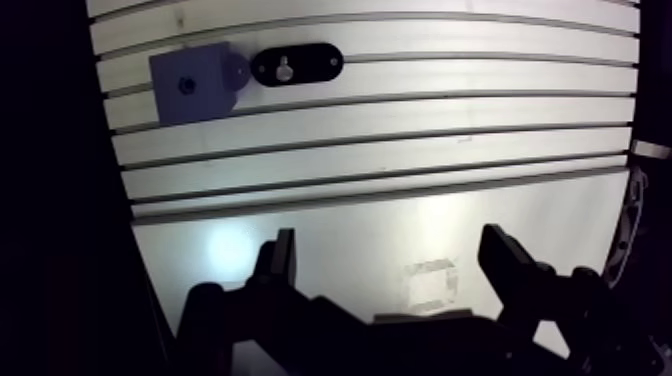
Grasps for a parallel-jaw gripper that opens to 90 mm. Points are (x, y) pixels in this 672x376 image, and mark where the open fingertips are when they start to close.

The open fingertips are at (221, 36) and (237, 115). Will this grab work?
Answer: Yes

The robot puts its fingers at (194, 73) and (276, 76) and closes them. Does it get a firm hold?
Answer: No

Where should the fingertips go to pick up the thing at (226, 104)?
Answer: [[221, 36], [236, 115]]

